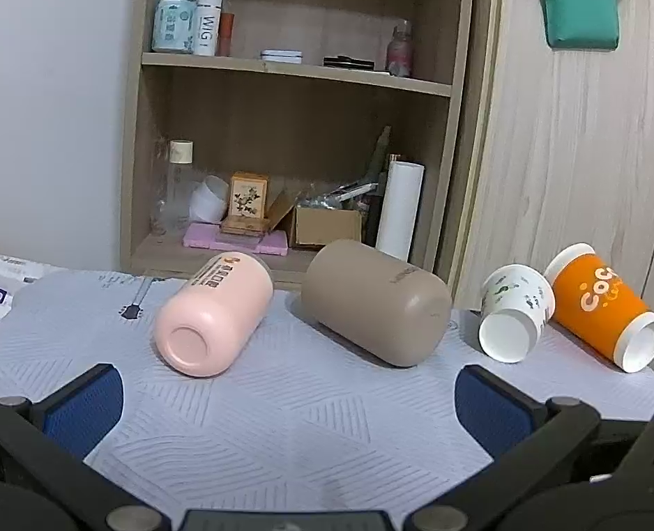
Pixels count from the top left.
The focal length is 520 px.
Operator: How much distance separates the camera from point (58,52), in cm? Number only.
Robot: 93.7
Operator: Depth estimate for point (359,26), please. Report lengths in cm. Number only.
Robot: 92.8
Operator: How far back from the lens is point (414,182), in cm? Number only.
Robot: 82.3
Operator: In this picture, how far from the camera is point (498,257), in cm? Number only.
Robot: 75.2
Operator: Need to know if point (239,159) is further from the camera than point (500,302). True or false?
Robot: true
Operator: the depth at point (430,304), in cm? Number only.
Robot: 37.1
